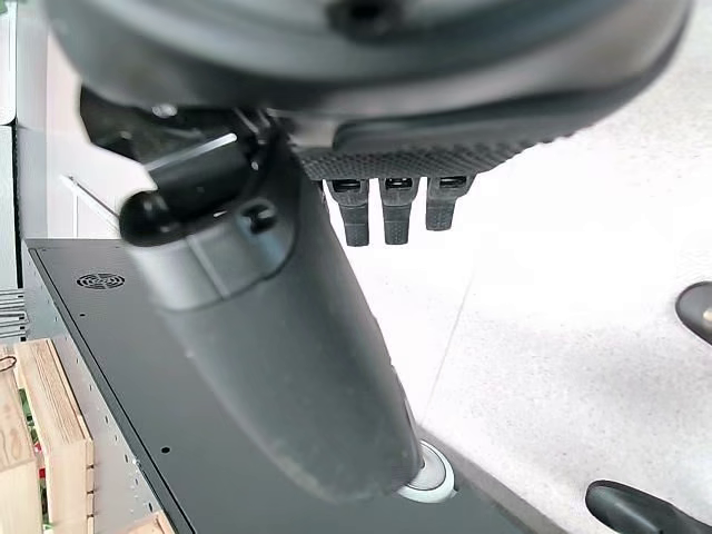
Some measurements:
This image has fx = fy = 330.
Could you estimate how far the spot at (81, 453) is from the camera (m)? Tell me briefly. 0.618 metres or so.
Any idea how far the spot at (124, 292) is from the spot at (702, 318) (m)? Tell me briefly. approx 1.126 metres
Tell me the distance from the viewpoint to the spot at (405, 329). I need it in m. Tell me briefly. Looks like 0.603 metres.
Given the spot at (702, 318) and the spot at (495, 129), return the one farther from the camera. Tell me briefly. Looks like the spot at (702, 318).
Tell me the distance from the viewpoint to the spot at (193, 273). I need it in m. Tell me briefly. 0.049 metres.
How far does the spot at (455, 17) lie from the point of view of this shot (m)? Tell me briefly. That's 0.039 metres.
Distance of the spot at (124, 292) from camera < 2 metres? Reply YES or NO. YES
